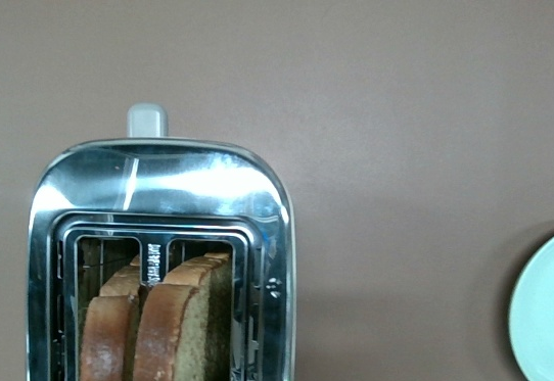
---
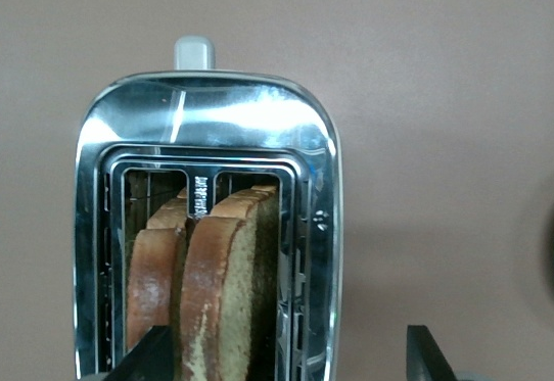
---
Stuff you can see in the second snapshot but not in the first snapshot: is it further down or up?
down

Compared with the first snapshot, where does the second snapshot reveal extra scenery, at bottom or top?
bottom

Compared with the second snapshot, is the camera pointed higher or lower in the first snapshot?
higher

